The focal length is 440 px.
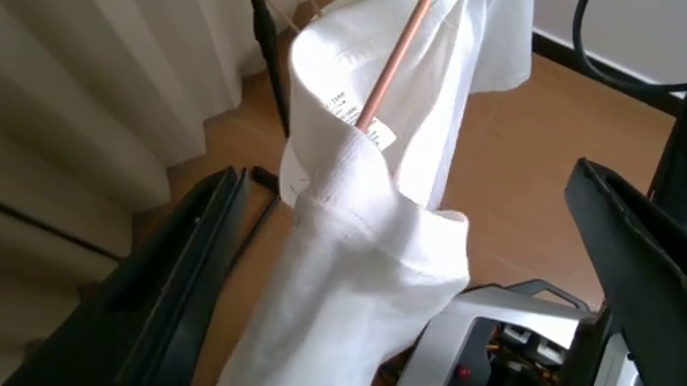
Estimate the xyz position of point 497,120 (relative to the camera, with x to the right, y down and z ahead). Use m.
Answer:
(0.552, -0.259, 1.537)

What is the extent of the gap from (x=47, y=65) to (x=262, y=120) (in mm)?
760

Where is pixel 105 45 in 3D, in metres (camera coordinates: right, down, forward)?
(-0.475, -0.297, 0.912)

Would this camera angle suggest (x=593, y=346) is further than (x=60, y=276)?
No

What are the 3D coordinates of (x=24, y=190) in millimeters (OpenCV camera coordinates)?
(-624, -4, 899)

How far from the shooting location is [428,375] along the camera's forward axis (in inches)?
40.88

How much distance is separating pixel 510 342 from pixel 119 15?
1.152 m

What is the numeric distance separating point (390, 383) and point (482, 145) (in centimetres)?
83.9

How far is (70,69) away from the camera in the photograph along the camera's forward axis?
0.891 m

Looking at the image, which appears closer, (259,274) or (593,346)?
(593,346)

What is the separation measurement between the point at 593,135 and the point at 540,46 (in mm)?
386

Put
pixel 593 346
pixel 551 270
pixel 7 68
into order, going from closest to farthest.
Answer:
pixel 593 346 < pixel 7 68 < pixel 551 270

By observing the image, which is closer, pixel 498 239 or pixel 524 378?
pixel 524 378

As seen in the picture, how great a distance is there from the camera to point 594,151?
1.466 metres

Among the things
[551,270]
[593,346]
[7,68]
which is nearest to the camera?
[593,346]

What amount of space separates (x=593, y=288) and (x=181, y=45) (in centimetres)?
136.9

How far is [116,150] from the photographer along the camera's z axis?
109.6 cm

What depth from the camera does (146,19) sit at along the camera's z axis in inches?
40.40

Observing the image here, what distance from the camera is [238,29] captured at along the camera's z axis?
4.384 feet

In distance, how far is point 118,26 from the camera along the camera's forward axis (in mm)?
911

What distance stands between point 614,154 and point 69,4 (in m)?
1.586

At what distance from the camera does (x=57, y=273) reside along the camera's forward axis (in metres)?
1.143

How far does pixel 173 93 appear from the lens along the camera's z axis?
3.972 ft
